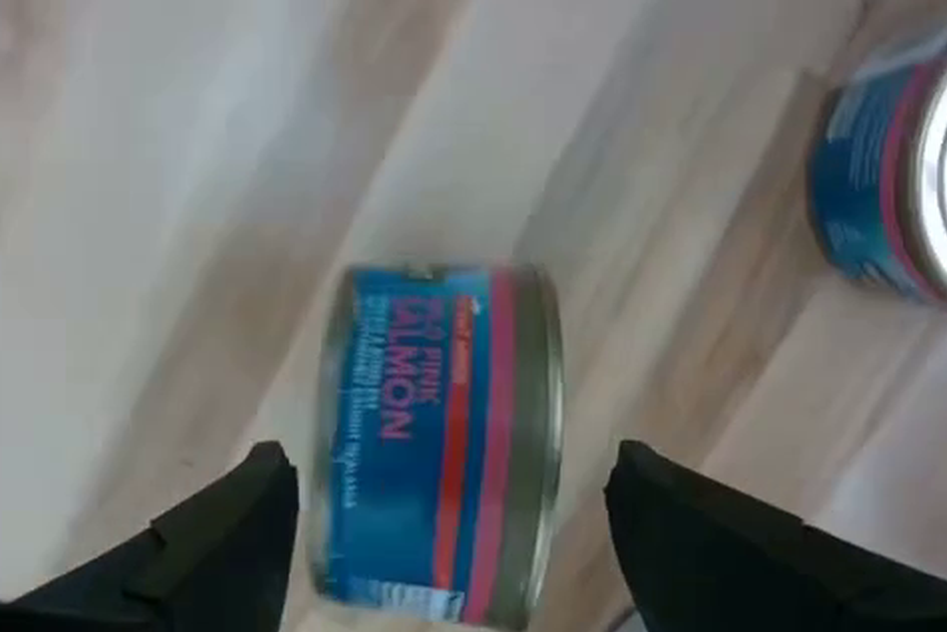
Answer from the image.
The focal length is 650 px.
> What's the approach distance from the fingertips to the blue-labelled salmon tin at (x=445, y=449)?
8 mm
